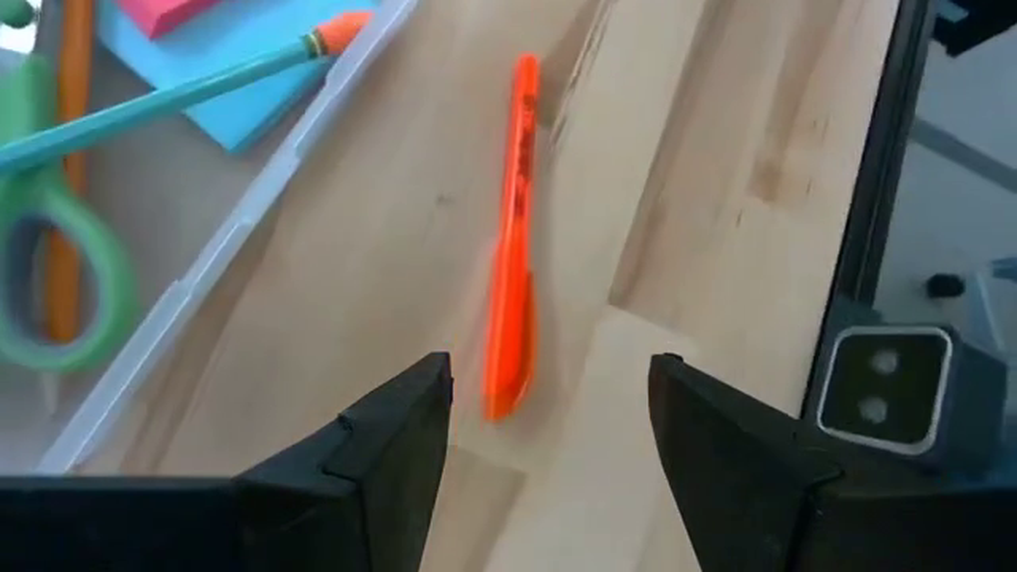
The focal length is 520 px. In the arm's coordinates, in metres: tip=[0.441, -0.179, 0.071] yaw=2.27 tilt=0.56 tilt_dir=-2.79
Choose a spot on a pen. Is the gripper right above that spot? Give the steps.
Pen: at (512, 239)
Going straight down, the gripper lands at: (498, 381)
Gap right in the picture ≈ 0.004 m
Gap up in the picture ≈ 0.050 m
Picture right, in the arm's axes = (cos(yaw), sin(yaw)) = (cos(2.27), sin(2.27)) = (-0.644, 0.765)
Picture up, in the arm's axes = (-sin(yaw), cos(yaw)) = (-0.765, -0.644)
Move = gap right × picture right + gap up × picture up = 0.004 × (-0.644, 0.765) + 0.050 × (-0.765, -0.644) = (-0.041, -0.029) m
New position = tip + move = (0.441, -0.179) + (-0.041, -0.029) = (0.400, -0.208) m
Length of the move = √((-0.041)² + (-0.029)²) = 0.050 m
Lined up (within 0.02 m)? 0.050 ≥ 0.02, so no
